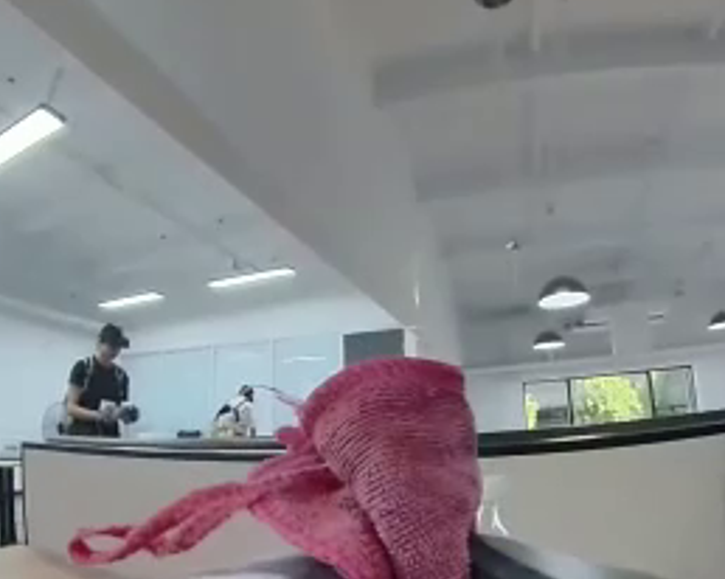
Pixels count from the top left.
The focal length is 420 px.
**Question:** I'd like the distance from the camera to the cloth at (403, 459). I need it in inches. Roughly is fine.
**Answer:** ~4 inches

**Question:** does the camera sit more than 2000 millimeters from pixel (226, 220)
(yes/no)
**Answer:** Yes

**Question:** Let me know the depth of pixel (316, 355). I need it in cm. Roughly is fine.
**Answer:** ~535 centimeters

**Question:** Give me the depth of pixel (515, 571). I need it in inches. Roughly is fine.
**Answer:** ~3 inches

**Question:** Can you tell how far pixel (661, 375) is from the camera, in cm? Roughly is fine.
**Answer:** ~497 centimeters

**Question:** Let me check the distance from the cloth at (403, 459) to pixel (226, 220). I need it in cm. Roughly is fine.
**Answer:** ~482 centimeters

